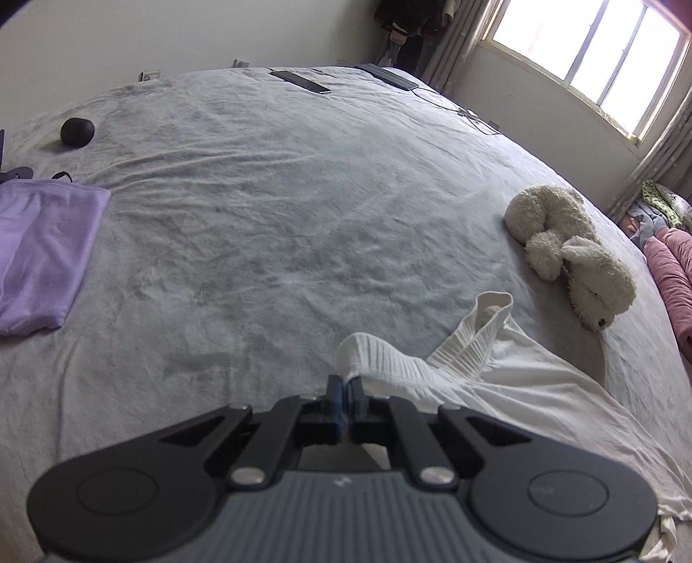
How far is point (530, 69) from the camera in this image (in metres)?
1.538

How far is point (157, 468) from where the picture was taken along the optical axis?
0.184 feet

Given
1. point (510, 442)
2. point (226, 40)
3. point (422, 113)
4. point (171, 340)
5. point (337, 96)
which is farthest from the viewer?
point (226, 40)

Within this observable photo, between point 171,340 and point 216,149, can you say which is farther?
point 216,149

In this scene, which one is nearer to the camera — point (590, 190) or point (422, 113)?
point (422, 113)

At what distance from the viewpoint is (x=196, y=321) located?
0.219m

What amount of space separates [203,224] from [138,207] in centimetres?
8.1

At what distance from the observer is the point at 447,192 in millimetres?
484

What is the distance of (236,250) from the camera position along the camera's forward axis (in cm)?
27.4

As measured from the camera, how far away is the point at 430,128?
2.472 ft

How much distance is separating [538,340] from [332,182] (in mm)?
319

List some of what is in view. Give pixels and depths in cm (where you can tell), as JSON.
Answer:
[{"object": "white garment", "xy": [454, 368]}, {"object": "lilac garment", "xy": [43, 251]}, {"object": "bed", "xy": [259, 217], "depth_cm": 30.9}]

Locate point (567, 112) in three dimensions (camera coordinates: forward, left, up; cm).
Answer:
(156.6, -160.2, 136.5)

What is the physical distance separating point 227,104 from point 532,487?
0.634 meters

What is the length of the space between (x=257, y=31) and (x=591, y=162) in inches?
90.06

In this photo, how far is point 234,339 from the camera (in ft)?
0.723

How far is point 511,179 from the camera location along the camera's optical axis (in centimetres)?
69.9

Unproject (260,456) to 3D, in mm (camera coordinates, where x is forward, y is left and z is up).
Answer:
(66, 18, -34)
